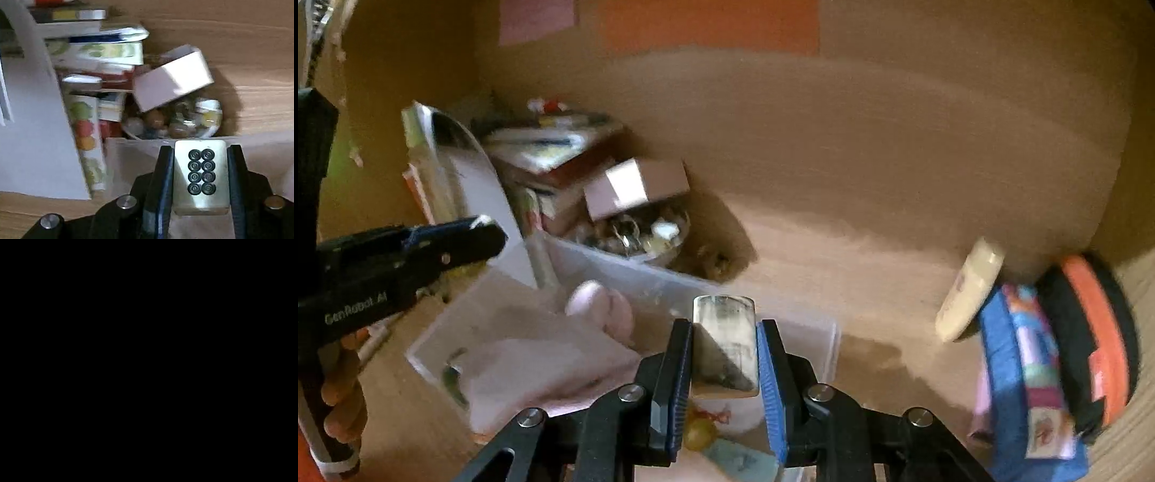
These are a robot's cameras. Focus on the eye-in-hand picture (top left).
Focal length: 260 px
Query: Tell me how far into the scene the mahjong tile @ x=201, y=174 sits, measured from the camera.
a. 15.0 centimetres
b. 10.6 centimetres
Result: b
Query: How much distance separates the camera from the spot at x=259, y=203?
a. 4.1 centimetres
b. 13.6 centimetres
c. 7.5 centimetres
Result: c
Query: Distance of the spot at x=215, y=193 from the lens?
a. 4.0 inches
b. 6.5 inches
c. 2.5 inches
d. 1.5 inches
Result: a
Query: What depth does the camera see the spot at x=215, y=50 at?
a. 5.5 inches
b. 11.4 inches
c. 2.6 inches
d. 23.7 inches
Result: b
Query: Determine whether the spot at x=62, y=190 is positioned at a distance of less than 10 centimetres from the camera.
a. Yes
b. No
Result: b
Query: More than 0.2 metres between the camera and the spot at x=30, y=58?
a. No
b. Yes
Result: a
